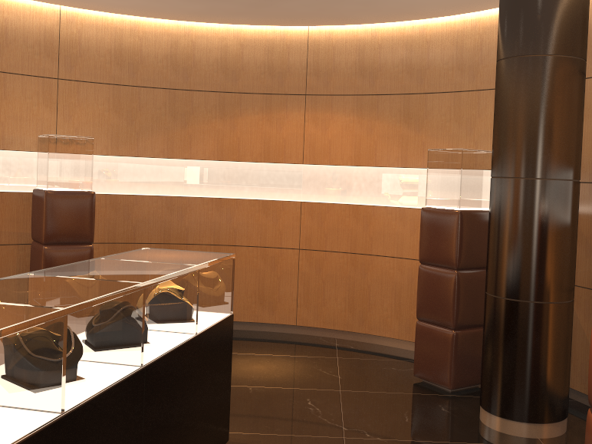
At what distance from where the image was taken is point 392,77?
6.88m

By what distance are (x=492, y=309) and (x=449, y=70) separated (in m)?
2.70

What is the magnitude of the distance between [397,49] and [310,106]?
110 cm

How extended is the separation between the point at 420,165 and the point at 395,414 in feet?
8.74

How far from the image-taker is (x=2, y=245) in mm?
6715

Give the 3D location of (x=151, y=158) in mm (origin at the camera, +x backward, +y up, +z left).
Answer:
(-7307, 683, 1545)

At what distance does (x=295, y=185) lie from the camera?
7.34 m

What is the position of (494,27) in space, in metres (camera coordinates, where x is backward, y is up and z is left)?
(-6.14, 1.79, -1.83)

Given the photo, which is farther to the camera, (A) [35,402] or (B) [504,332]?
(B) [504,332]

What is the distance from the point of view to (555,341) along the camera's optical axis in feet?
15.1

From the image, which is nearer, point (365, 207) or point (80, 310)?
point (80, 310)

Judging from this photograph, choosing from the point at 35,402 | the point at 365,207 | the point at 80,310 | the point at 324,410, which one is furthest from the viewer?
the point at 365,207

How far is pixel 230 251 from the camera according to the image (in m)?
7.47

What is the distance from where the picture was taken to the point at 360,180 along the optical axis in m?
7.11

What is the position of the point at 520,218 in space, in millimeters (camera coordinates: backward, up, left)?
(-4603, 21, -1533)

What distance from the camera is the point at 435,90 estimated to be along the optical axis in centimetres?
662

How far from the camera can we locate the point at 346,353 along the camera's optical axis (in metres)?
6.71

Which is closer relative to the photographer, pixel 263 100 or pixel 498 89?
pixel 498 89

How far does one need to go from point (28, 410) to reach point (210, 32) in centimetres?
573

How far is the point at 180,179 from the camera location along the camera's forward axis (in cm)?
739

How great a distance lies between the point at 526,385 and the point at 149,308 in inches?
111

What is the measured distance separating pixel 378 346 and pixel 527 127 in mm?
3221

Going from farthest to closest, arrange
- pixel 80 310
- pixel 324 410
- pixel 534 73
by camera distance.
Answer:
pixel 324 410 > pixel 534 73 > pixel 80 310
